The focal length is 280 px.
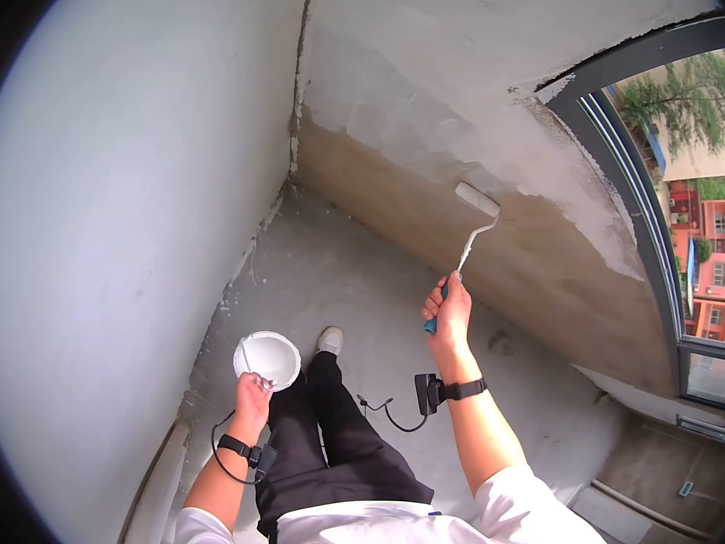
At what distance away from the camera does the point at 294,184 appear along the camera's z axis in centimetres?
108.5

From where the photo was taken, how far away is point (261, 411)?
18.87 inches

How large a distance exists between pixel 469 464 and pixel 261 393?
1.412 ft

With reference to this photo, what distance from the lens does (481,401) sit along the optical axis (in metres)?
0.35

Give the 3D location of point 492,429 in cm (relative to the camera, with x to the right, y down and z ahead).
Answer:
(18.4, 23.2, 32.7)

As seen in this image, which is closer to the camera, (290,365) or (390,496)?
(390,496)

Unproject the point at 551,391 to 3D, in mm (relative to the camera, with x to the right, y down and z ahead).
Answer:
(1260, 823, 1438)

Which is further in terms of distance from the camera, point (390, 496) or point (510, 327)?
point (510, 327)

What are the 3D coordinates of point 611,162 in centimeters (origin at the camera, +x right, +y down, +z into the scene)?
(31.5, -14.1, 22.7)

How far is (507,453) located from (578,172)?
42.0 centimetres

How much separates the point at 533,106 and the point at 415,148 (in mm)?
263

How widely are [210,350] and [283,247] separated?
541 millimetres

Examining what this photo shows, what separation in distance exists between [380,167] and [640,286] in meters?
0.68

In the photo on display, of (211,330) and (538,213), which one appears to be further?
(211,330)

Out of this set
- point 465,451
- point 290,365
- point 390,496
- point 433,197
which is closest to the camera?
point 465,451

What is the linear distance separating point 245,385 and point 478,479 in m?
0.44

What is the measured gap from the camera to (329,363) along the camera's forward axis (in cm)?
112.3

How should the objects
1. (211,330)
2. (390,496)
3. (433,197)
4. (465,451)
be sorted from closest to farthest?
(465,451) → (390,496) → (433,197) → (211,330)

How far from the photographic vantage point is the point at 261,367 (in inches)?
27.29

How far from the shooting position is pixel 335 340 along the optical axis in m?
1.15

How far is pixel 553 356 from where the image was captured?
1.43 metres

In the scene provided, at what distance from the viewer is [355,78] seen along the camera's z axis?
37.2 cm

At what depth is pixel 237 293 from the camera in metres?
1.07
